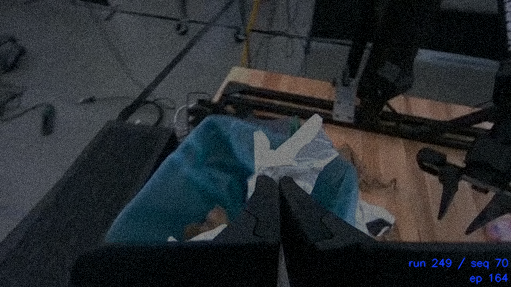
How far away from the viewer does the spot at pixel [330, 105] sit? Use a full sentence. The spot at pixel [330, 105] lies at roughly 65.4 centimetres from the camera.
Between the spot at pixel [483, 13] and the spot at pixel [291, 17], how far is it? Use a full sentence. The vector from the spot at pixel [291, 17] to the spot at pixel [483, 13] has a length of 212.6 centimetres.
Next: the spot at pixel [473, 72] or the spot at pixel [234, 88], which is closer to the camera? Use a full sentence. Comparing the spot at pixel [473, 72] and the spot at pixel [234, 88], the smaller distance from the camera belongs to the spot at pixel [234, 88].
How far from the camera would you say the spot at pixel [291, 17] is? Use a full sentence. The z-distance from the camera to the spot at pixel [291, 17] is 259.1 centimetres.
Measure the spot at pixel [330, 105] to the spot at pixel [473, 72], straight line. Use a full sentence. Going straight from the spot at pixel [330, 105] to the spot at pixel [473, 72] covers 224.1 centimetres.
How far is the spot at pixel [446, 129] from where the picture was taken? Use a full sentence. The spot at pixel [446, 129] is at a depth of 59.7 centimetres.
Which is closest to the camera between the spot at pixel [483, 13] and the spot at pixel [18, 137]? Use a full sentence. In the depth comparison of the spot at pixel [483, 13] and the spot at pixel [18, 137], the closer one is the spot at pixel [483, 13].
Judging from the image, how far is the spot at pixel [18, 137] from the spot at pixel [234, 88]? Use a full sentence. The spot at pixel [18, 137] and the spot at pixel [234, 88] are 170.4 centimetres apart.
